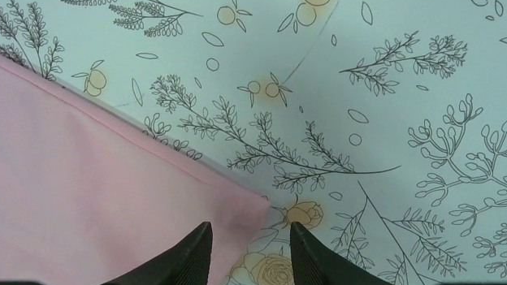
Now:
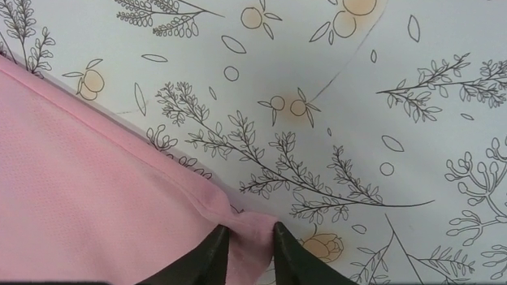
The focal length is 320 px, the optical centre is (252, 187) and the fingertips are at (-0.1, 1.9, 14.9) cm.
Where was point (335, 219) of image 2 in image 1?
[313, 188]
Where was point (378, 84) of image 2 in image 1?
[340, 64]
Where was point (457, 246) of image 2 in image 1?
[426, 207]
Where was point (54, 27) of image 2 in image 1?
[62, 35]
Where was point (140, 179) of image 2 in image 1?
[138, 163]
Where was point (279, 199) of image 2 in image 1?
[262, 172]
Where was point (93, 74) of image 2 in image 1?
[97, 73]
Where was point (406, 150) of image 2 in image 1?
[371, 121]
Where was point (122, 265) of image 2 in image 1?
[125, 242]
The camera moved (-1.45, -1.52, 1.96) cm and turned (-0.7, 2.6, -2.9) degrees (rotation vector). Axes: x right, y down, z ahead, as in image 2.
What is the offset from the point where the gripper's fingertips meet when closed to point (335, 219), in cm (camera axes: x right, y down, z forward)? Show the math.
In image 1: (313, 188)
Lens distortion: small
Corrected for the turn = (313, 188) rotated by (0.7, -2.6, 2.9) degrees = (298, 187)
Disparity in x = 298 − 335 = -37 px
Pixels from centre = 298 − 252 = 46 px
Depth = (focal length × move right − pixels from centre × move ahead) / disparity = (320 × (-1.45) − 46 × 1.96) / (-37) = (-464 − 90.16) / (-37) = -554.16 / (-37) = 15.0 cm
Right of the camera = (x − centre x) × depth / focal length = (335 − 252) × 15.0 / 320 = 3.9 cm
Down from the camera = (y − centre y) × depth / focal length = (219 − 187) × 15.0 / 320 = 1.5 cm
Offset = (right, down, depth) − fingertips = (3.9, 1.5, 15.0) − (-0.1, 1.9, 14.9) = (4.0, -0.4, 0.1) cm
Between the fingers? maybe
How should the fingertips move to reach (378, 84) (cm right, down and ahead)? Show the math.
In image 1: (340, 64)
Lens distortion: small
Corrected for the turn = (340, 64) rotated by (0.7, -2.6, 2.9) degrees = (331, 65)
Disparity in x = 331 − 378 = -47 px
Pixels from centre = 331 − 252 = 79 px
Depth = (focal length × move right − pixels from centre × move ahead) / disparity = (320 × (-1.45) − 79 × 1.96) / (-47) = (-464 − 154.84) / (-47) = -618.84 / (-47) = 13.2 cm
Right of the camera = (x − centre x) × depth / focal length = (378 − 252) × 13.2 / 320 = 5.2 cm
Down from the camera = (y − centre y) × depth / focal length = (84 − 187) × 13.2 / 320 = -4.2 cm
Offset = (right, down, depth) − fingertips = (5.2, -4.2, 13.2) − (-0.1, 1.9, 14.9) = (5.3, -6.1, -1.7) cm
Between the fingers? no
